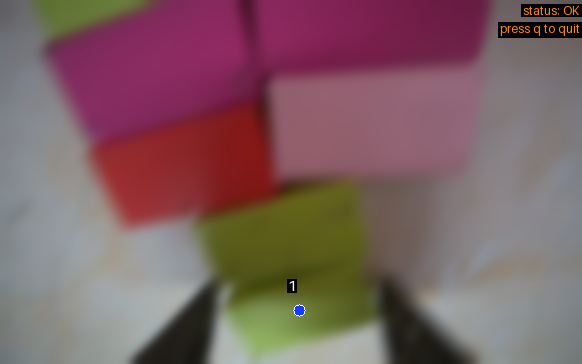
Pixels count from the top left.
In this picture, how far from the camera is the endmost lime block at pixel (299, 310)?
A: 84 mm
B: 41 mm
A
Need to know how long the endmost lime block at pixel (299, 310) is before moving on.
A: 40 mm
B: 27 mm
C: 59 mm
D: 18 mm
C
